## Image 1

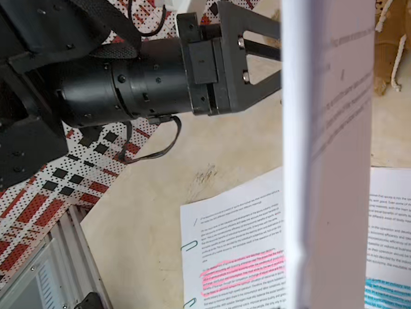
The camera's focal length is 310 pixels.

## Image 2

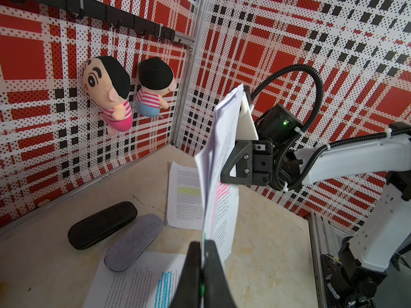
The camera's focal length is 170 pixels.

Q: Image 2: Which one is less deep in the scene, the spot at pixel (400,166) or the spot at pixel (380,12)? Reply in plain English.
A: The spot at pixel (400,166) and the spot at pixel (380,12) differ in depth, and the closer of them is the spot at pixel (400,166).
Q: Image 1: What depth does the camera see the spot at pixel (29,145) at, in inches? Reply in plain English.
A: The spot at pixel (29,145) is at a depth of 9.9 inches.
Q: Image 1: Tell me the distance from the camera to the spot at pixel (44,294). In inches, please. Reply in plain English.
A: Measured from the camera, the spot at pixel (44,294) is 27.5 inches away.
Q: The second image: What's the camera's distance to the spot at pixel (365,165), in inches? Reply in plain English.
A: From the lens, the spot at pixel (365,165) is about 12.8 inches away.
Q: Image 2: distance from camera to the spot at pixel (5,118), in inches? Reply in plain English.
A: The spot at pixel (5,118) has a depth from the camera of 13.0 inches.
